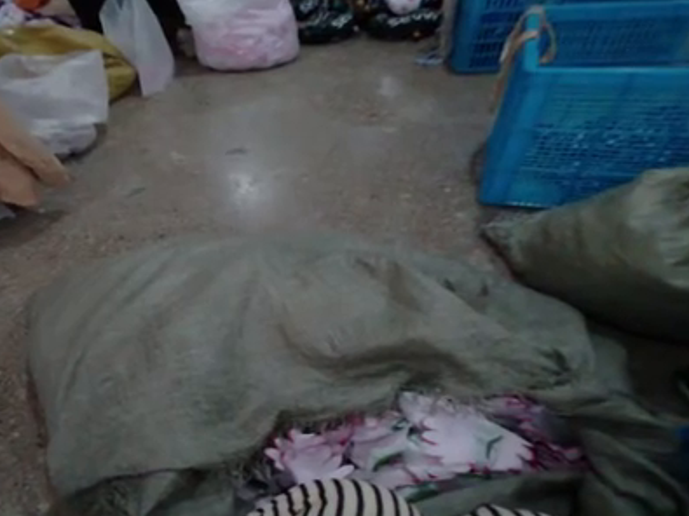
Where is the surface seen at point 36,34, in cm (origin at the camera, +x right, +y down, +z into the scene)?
(-102.1, -99.5, 166.0)

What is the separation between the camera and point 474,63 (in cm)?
208.1

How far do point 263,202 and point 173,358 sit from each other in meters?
0.854

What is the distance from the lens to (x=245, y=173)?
155.0 cm

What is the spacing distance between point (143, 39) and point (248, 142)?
27.46 inches

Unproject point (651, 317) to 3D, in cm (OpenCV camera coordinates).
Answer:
(43.6, 12.4, 93.4)

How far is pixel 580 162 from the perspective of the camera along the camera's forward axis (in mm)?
1312

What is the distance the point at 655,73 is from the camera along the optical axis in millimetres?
1115

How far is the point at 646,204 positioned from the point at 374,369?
54.4 cm

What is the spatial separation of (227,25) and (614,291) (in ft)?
5.917

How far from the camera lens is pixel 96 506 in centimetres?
57.0

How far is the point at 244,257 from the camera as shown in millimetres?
822

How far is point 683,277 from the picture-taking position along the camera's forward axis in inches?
34.27

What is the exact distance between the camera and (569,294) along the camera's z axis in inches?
40.11

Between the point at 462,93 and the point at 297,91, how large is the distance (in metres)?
0.560

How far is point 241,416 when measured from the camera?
2.121ft

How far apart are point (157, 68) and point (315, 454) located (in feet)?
6.455

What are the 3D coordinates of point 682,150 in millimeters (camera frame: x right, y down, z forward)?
(633, -273, 1287)
